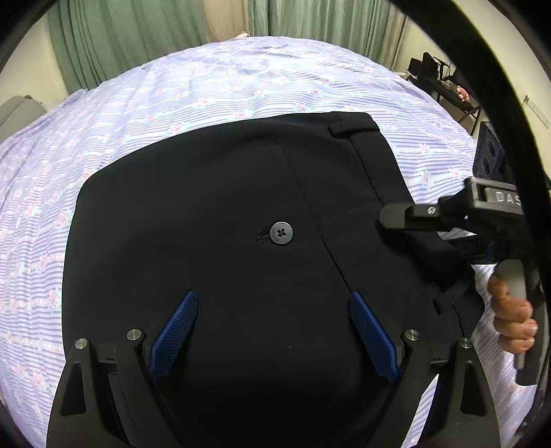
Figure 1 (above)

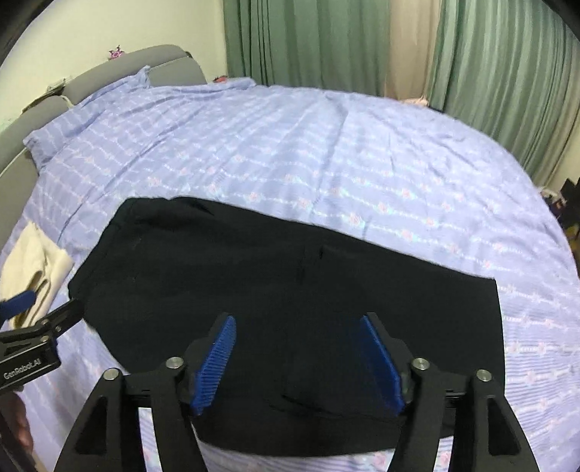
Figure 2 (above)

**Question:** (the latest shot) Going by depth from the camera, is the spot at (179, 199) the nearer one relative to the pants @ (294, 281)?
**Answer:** no

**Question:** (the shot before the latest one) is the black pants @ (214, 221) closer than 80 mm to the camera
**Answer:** no

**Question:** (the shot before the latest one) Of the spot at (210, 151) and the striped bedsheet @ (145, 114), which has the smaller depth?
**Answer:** the spot at (210, 151)

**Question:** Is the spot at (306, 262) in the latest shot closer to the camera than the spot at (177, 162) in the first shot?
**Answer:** no

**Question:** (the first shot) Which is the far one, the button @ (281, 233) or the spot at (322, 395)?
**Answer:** the button @ (281, 233)

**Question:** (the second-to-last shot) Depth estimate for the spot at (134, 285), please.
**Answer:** 120 mm

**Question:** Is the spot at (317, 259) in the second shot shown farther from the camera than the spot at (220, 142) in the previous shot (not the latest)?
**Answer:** yes

